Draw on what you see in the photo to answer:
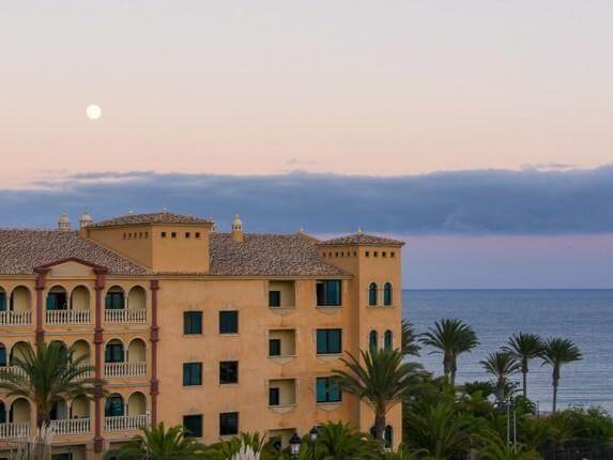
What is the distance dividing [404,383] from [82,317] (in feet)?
47.9

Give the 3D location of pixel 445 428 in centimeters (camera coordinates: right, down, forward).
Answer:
(645, 920, 5960)

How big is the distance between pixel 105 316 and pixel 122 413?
4353 mm

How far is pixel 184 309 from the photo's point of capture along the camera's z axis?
57913mm

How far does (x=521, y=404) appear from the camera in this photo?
74014mm

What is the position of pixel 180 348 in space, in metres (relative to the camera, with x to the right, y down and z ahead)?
(-5.63, 5.27, 57.64)

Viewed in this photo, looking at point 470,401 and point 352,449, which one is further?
point 470,401

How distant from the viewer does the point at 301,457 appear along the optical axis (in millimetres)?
47209

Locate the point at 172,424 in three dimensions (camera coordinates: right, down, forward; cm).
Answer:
(-591, 859, 5717)

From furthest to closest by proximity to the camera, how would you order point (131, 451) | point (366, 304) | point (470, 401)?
point (470, 401) > point (366, 304) > point (131, 451)

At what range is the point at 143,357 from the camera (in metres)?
57.3

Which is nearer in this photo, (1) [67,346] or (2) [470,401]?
(1) [67,346]

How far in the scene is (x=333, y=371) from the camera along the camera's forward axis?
5968cm

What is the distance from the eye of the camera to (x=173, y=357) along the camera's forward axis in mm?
57455

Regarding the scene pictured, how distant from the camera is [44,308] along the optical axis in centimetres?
5421

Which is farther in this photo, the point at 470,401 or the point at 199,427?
the point at 470,401

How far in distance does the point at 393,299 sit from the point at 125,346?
524 inches

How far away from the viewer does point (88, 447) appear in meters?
55.1

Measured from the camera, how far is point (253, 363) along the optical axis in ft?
195

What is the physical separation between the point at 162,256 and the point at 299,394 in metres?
9.25

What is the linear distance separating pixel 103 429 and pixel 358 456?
1108cm

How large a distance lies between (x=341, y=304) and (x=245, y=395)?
647 centimetres

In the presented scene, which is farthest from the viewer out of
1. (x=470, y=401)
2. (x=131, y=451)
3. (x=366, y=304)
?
(x=470, y=401)
